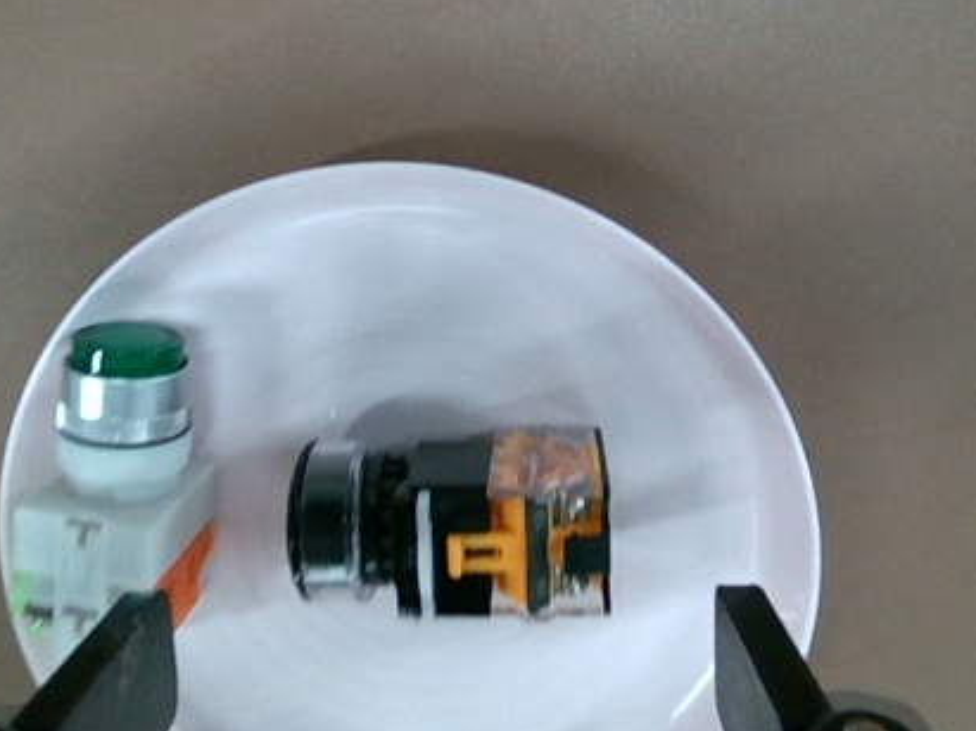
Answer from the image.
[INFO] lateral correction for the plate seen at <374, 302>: left
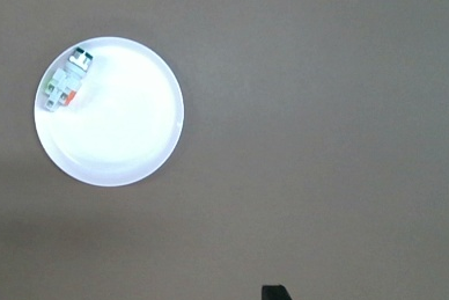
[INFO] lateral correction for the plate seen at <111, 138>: left
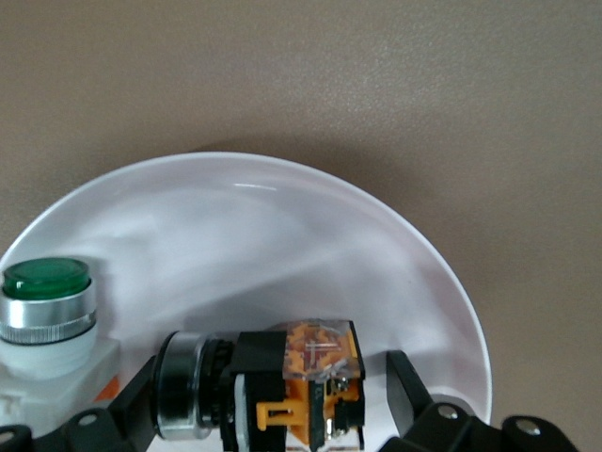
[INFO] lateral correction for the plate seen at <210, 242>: left
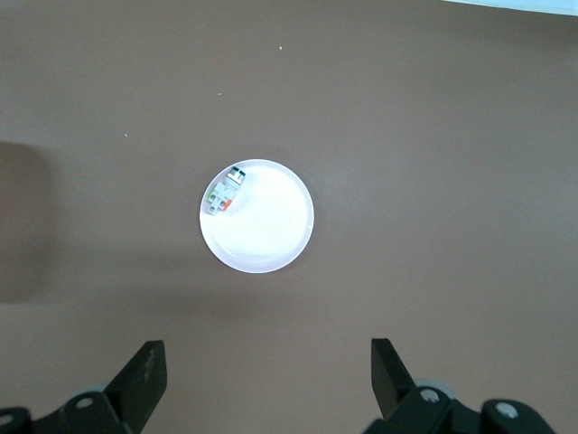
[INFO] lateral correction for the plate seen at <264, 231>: left
